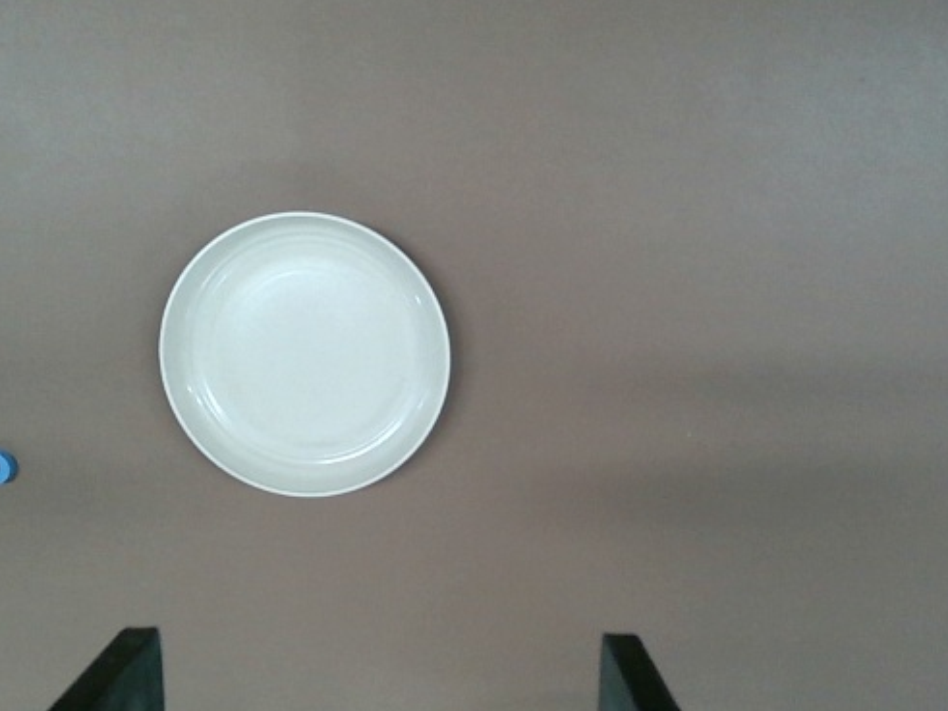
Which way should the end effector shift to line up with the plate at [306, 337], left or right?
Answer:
Left
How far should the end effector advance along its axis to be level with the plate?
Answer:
Approx. 37.5 cm
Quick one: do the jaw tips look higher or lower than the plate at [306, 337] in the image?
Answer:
Lower
